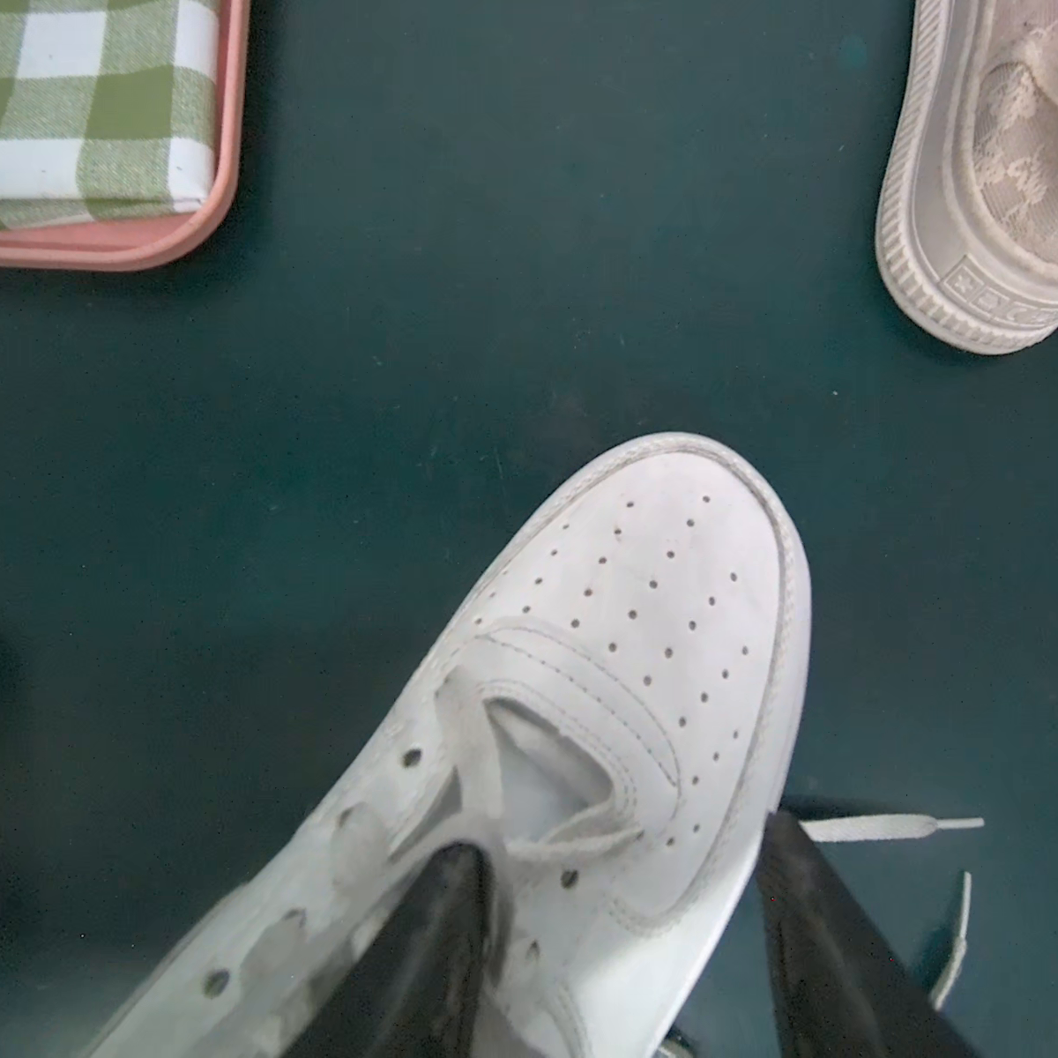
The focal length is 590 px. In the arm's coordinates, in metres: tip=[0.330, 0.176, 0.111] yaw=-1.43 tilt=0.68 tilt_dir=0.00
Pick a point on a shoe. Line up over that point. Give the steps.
Shoe: pixel (649, 623)
Spot straight below the gripper: (572, 757)
Offset right in the image ≈ 0.015 m
Offset up in the image ≈ 0.037 m
Image right, in the arm's axes = (cos(yaw), sin(yaw)) = (cos(-1.43), sin(-1.43)) = (0.140, -0.990)
Image up, in the arm's axes = (-sin(yaw), cos(yaw)) = (0.990, 0.140)
Move = offset right * image right + offset up * image up = 0.015 * (0.140, -0.990) + 0.037 * (0.990, 0.140) = (0.039, -0.010) m
New position = tip + move = (0.330, 0.176) + (0.039, -0.010) = (0.369, 0.166) m
Distance to move = sqrt(0.039^2 + (-0.010)^2) = 0.040 m
Lined up before the move (within 0.02 m)? 0.040 >= 0.02, so no
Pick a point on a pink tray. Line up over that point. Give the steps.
Pink tray: pixel (117, 248)
Spot straight below the gripper: (572, 757)
Offset right in the image ≈ -0.150 m
Offset up in the image ≈ 0.146 m
Image right, in the arm's axes = (cos(yaw), sin(yaw)) = (cos(-1.43), sin(-1.43)) = (0.140, -0.990)
Image up, in the arm's axes = (-sin(yaw), cos(yaw)) = (0.990, 0.140)
Move = offset right * image right + offset up * image up = -0.150 * (0.140, -0.990) + 0.146 * (0.990, 0.140) = (0.124, 0.169) m
New position = tip + move = (0.330, 0.176) + (0.124, 0.169) = (0.454, 0.345) m
Distance to move = sqrt(0.124^2 + 0.169^2) = 0.210 m
Lined up before the move (within 0.02 m)? 0.210 >= 0.02, so no
